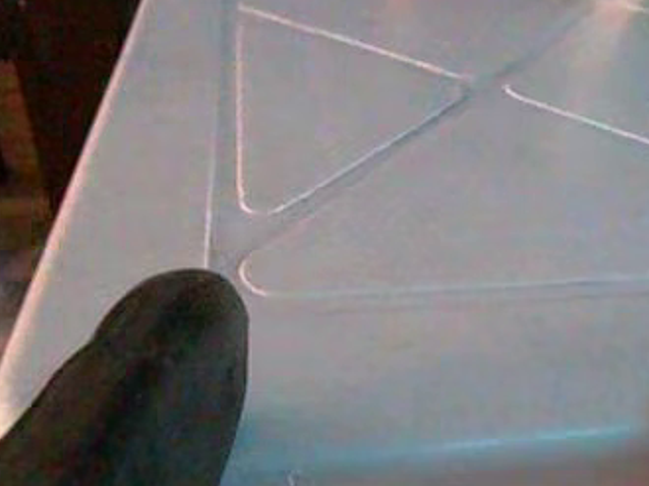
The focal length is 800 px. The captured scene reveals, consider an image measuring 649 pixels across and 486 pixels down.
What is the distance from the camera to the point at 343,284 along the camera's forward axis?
13.6 cm

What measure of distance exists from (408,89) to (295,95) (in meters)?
0.029

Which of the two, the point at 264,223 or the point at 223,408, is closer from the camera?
the point at 223,408

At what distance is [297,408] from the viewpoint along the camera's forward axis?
0.110 m

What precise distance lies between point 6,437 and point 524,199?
11.5 cm

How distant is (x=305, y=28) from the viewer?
0.258 m

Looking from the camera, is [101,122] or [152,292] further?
[101,122]

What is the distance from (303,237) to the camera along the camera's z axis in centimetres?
15.0

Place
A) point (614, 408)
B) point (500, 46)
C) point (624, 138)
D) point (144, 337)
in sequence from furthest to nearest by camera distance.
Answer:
point (500, 46), point (624, 138), point (614, 408), point (144, 337)

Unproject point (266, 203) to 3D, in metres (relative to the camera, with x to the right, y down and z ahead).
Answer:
(-0.011, -0.008, 0.161)

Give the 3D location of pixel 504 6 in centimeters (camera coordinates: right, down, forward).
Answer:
(6.4, -8.4, 28.3)

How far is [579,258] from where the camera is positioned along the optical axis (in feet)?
0.465

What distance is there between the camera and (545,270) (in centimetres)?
13.8

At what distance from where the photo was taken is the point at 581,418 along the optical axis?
10.6 cm

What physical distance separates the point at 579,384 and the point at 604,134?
0.095m

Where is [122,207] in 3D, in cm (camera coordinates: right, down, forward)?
(-3.8, -0.6, 16.0)

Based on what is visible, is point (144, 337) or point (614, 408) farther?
point (614, 408)

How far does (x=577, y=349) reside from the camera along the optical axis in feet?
0.389

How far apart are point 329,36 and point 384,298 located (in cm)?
13.9

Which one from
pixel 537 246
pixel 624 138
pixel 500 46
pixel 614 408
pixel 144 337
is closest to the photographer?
pixel 144 337

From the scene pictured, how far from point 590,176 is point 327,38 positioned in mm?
108

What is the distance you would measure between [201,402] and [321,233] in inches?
2.71

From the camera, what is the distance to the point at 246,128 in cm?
19.1
